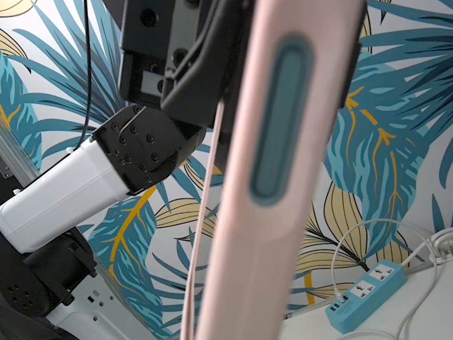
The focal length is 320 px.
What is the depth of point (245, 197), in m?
0.053
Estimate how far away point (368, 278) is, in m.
0.601
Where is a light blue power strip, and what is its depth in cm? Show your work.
Location: (375, 288)
Endpoints: (332, 325), (401, 266)
Apparent span = √((401 - 332)² + (325 - 266)²) = 91 px
Physical span ≈ 16.5 cm
Distance = focal length · physical span / apparent span = 320 · 16.5 / 91 = 58.0 cm
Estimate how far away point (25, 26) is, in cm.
57.9
